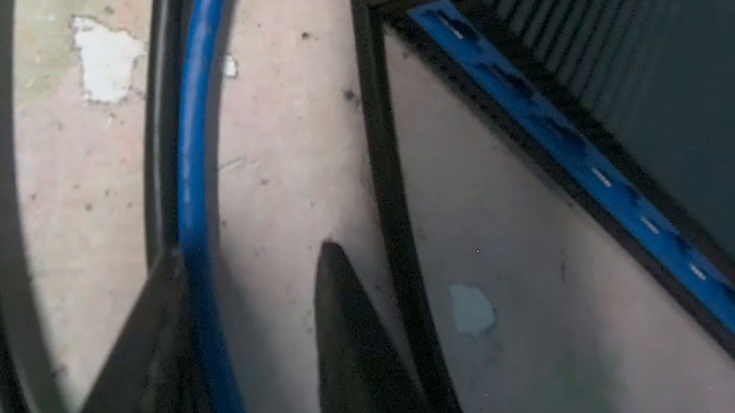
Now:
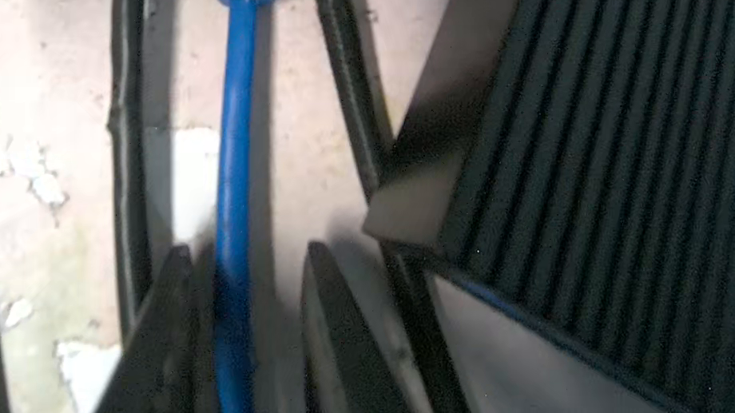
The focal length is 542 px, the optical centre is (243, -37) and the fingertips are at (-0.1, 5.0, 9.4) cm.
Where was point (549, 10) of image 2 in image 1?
out of view
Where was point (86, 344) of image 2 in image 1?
[99, 24]
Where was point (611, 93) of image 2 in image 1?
out of view
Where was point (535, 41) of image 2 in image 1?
out of view
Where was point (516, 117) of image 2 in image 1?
out of view
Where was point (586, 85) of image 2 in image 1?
out of view
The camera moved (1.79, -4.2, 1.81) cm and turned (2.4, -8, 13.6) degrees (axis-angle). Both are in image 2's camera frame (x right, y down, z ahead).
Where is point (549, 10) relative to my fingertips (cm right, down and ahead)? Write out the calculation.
In image 1: out of view, so can't triangulate
Depth by eye ≈ 8.0 cm
Right of the camera = (x - centre x) · depth / focal length = (549 - 243) · 8.0 / 542 = 4.5 cm
Down from the camera = (y - centre y) · depth / focal length = (10 - (-37)) · 8.0 / 542 = 0.7 cm
From the fingertips = (right, down, depth) - fingertips = (4.5, 0.7, 8.0) - (-0.1, 5.0, 9.4) = (4.6, -4.3, -1.4) cm
Would closing now pinch that exact spot? no
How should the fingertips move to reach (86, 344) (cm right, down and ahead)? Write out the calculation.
In image 1: (99, 24)
Lens distortion: small
Without the rotation = (99, 24) rotated by (-2.4, 8, -13.6) degrees = (197, 68)
Parallax in y = 68 - 344 = -276 px
Pixels from centre = 68 - (-37) = 105 px
Depth = (focal length · move down - pixels from centre · move ahead) / parallax = (542 · (-4.2) - 105 · 1.81) / (-276) = (-2276.4 - 190.05) / (-276) = -2466.45 / (-276) = 8.9 cm
Right of the camera ≈ -2.6 cm
Down from the camera ≈ 5.9 cm
From the fingertips = (right, down, depth) - fingertips = (-2.6, 5.9, 8.9) - (-0.1, 5.0, 9.4) = (-2.5, 0.9, -0.5) cm
Would closing now pinch that exact spot? maybe
